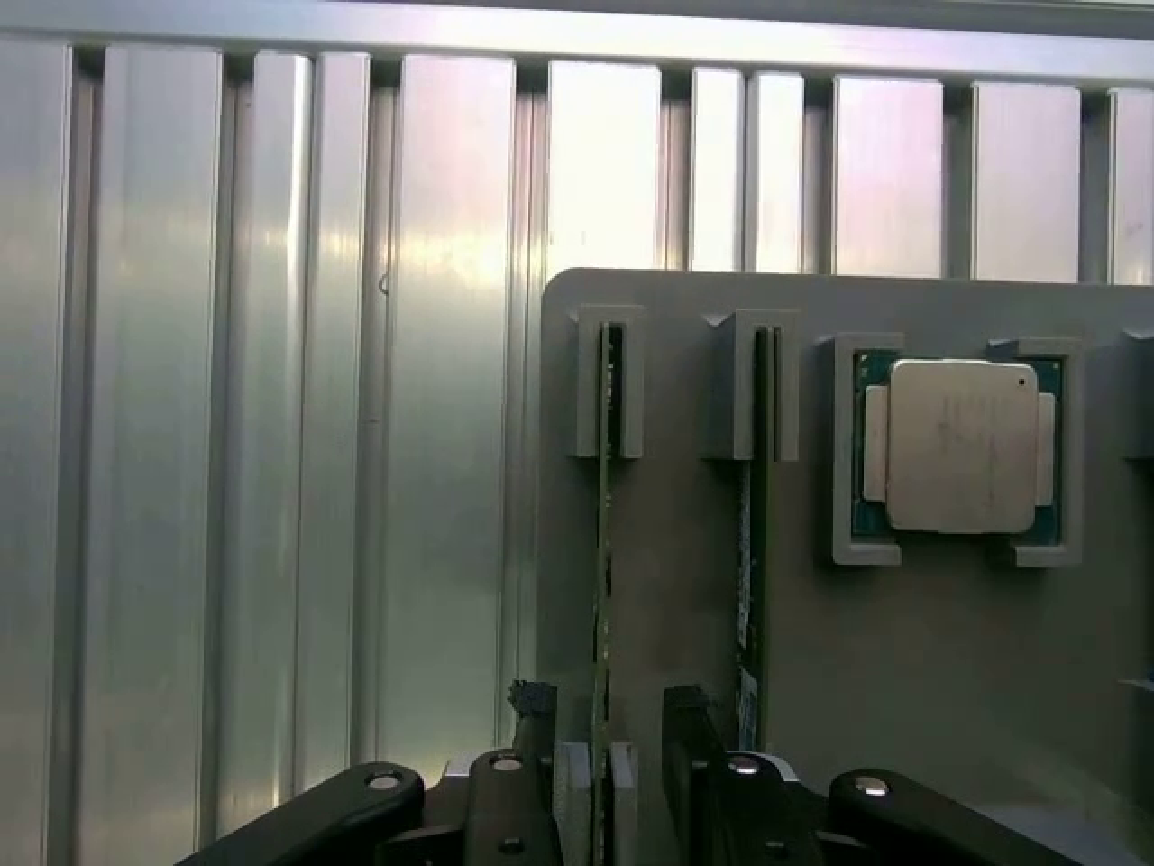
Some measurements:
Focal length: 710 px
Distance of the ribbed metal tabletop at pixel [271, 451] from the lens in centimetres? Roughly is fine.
19
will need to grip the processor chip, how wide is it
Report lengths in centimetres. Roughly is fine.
5
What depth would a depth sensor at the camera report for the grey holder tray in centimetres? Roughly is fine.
19
